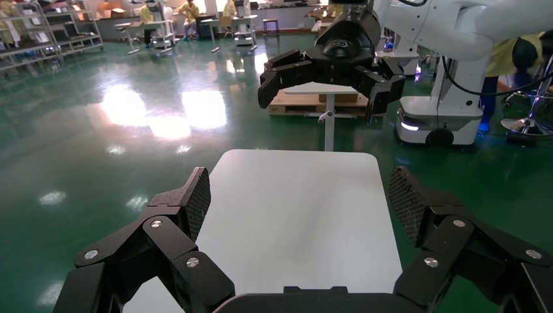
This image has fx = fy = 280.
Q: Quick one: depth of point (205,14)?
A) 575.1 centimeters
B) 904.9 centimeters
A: A) 575.1 centimeters
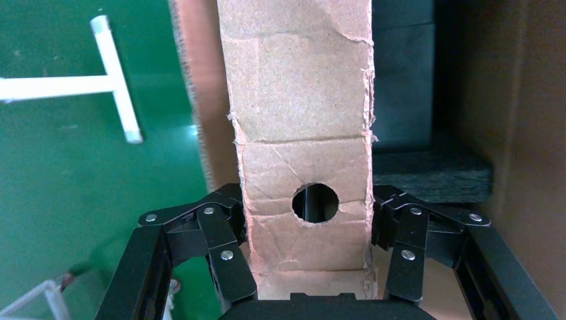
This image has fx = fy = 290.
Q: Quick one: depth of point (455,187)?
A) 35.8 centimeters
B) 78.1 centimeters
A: A) 35.8 centimeters
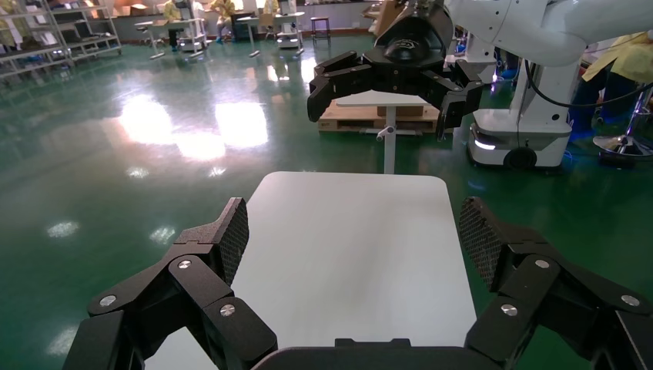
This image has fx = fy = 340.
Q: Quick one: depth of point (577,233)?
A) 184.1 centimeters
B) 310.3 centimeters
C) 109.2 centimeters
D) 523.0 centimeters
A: A) 184.1 centimeters
